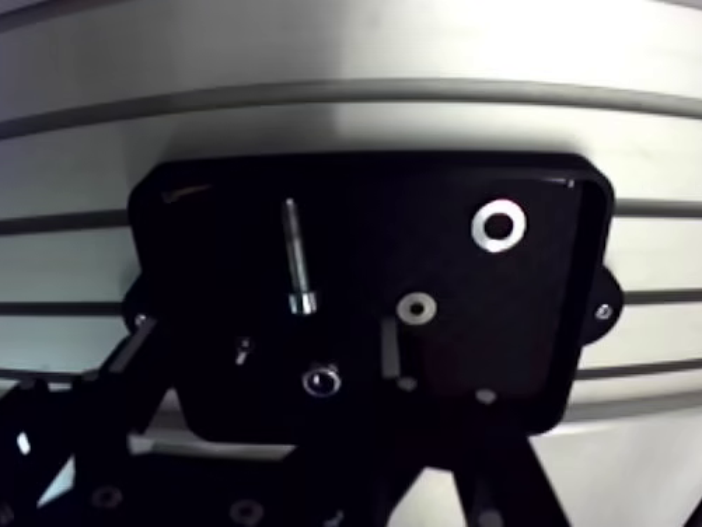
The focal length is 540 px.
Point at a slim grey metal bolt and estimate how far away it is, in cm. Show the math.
Pixel: (301, 299)
Edge pixels: (288, 199), (304, 315)
Span in pixels = √((304 - 288)² + (315 - 199)²) = 117 px
Physical span ≈ 5.0 cm
Distance = focal length × physical span / span in pixels = 540 × 5.0 / 117 = 23.1 cm
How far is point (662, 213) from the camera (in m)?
0.229
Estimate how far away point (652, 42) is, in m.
0.185
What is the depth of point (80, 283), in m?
0.245
